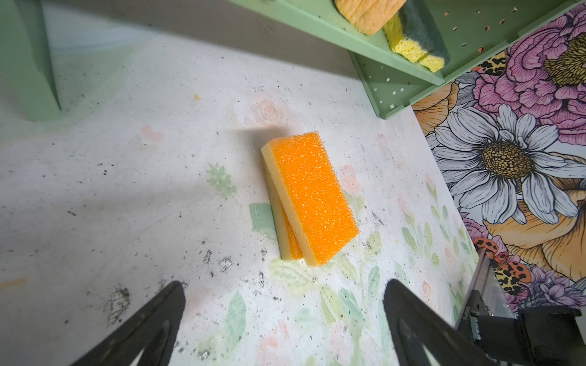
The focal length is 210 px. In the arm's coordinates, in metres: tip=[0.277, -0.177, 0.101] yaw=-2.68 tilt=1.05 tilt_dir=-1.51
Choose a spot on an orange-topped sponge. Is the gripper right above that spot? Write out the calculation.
Orange-topped sponge: at (320, 216)
Where the gripper would land: (217, 291)
Error right in the picture ≈ 0.075 m
Error up in the picture ≈ 0.057 m
Picture right, in the arm's axes = (cos(yaw), sin(yaw)) = (cos(-2.68), sin(-2.68)) = (-0.895, -0.445)
Picture up, in the arm's axes = (-sin(yaw), cos(yaw)) = (0.445, -0.895)
Move = error right × picture right + error up × picture up = 0.075 × (-0.895, -0.445) + 0.057 × (0.445, -0.895) = (-0.042, -0.084) m
New position = tip + move = (0.277, -0.177) + (-0.042, -0.084) = (0.235, -0.261) m
Distance to move = √((-0.042)² + (-0.084)²) = 0.094 m
Lined up (within 0.02 m)? 0.094 ≥ 0.02, so no
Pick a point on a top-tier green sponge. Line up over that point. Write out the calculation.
Top-tier green sponge: at (412, 31)
Where the gripper would land: (217, 291)
Error right in the picture ≈ 0.110 m
Error up in the picture ≈ 0.207 m
Picture right, in the arm's axes = (cos(yaw), sin(yaw)) = (cos(-2.68), sin(-2.68)) = (-0.895, -0.445)
Picture up, in the arm's axes = (-sin(yaw), cos(yaw)) = (0.445, -0.895)
Move = error right × picture right + error up × picture up = 0.110 × (-0.895, -0.445) + 0.207 × (0.445, -0.895) = (-0.006, -0.234) m
New position = tip + move = (0.277, -0.177) + (-0.006, -0.234) = (0.271, -0.411) m
Distance to move = √((-0.006)² + (-0.234)²) = 0.234 m
Lined up already (within 0.02 m)? 0.234 ≥ 0.02, so no
